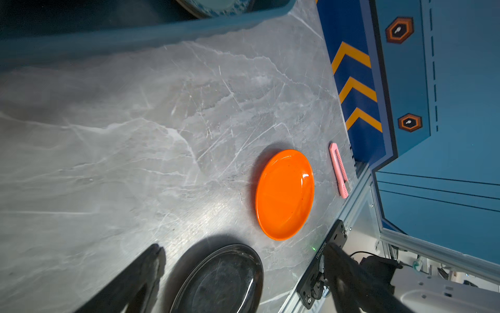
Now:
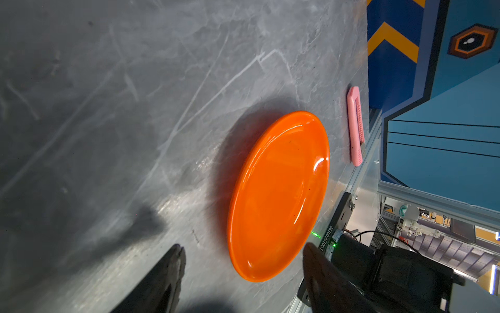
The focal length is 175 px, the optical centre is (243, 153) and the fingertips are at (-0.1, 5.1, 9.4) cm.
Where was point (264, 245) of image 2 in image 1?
[273, 220]
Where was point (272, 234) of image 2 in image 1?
[278, 217]
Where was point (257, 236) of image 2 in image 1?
[269, 214]
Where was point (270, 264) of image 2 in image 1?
[277, 233]
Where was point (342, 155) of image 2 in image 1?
[330, 187]
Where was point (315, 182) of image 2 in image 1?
[303, 192]
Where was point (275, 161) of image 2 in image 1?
[279, 173]
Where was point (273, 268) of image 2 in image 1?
[278, 235]
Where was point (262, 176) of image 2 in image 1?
[273, 179]
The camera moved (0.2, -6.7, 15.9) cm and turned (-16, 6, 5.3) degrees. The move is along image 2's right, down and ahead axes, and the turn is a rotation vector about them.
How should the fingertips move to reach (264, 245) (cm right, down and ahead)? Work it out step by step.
Match in image 1: (273, 220)
Lens distortion: small
With the camera's turn undone = (273, 220) rotated by (16, -6, -5.3) degrees = (257, 166)
Shift in y = 166 − 245 = -79 px
Pixels from centre = 166 − 153 = 13 px
Depth = (focal length × move down − pixels from centre × move ahead) / shift = (175 × (-6.7) − 13 × 15.9) / (-79) = (-1172.5 − 206.7) / (-79) = -1379.2 / (-79) = 17.5 cm
Right of the camera ≈ 2.1 cm
Down from the camera ≈ 8.5 cm
Offset = (right, down, depth) − fingertips = (2.1, 8.5, 17.5) − (-0.1, 5.1, 9.4) = (2.2, 3.4, 8.1) cm
Between the fingers? no
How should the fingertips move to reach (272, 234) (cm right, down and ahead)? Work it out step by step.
Match in image 1: (278, 217)
Lens distortion: small
With the camera's turn undone = (278, 217) rotated by (16, -6, -5.3) degrees = (261, 163)
Shift in y = 163 − 234 = -71 px
Pixels from centre = 163 − 153 = 10 px
Depth = (focal length × move down − pixels from centre × move ahead) / shift = (175 × (-6.7) − 10 × 15.9) / (-71) = (-1172.5 − 159) / (-71) = -1331.5 / (-71) = 18.8 cm
Right of the camera ≈ 3.1 cm
Down from the camera ≈ 8.0 cm
Offset = (right, down, depth) − fingertips = (3.1, 8.0, 18.8) − (-0.1, 5.1, 9.4) = (3.2, 2.9, 9.4) cm
Between the fingers? no
